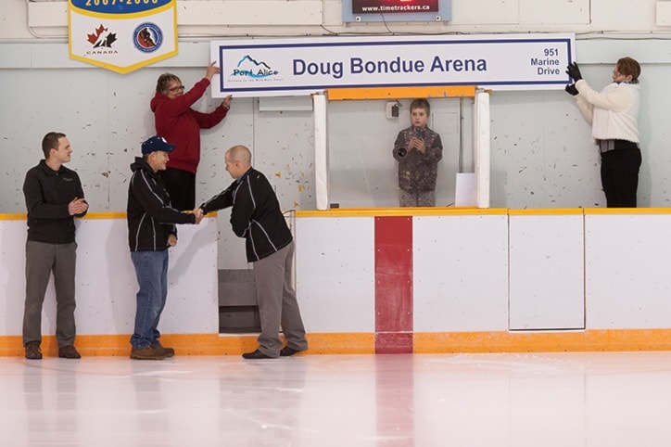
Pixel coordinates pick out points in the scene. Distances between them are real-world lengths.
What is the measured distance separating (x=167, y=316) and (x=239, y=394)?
4175 mm

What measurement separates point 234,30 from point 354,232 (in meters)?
3.67

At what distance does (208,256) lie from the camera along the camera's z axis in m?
18.3

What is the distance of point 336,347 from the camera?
60.2ft

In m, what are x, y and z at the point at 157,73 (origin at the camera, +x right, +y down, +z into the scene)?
(-1.68, -1.41, 21.45)

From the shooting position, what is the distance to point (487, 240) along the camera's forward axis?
60.6 feet

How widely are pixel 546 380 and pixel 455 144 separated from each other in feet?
17.4

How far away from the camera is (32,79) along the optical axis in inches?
846

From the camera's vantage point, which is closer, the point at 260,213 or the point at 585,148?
the point at 260,213

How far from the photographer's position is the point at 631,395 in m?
13.9

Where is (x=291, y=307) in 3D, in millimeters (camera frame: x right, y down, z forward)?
(-346, 660, 17906)

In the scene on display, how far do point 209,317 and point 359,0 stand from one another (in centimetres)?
416

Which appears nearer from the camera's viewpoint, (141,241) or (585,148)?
(141,241)

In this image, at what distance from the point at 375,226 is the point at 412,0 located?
3443mm

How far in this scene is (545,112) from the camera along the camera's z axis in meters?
21.7

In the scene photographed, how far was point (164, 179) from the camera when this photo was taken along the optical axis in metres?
20.7

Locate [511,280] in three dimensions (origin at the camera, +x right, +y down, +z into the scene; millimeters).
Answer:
(1425, 462, 18469)

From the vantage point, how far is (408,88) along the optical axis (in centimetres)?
2092

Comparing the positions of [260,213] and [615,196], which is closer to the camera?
[260,213]

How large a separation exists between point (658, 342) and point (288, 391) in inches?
198

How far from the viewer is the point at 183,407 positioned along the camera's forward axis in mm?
13352
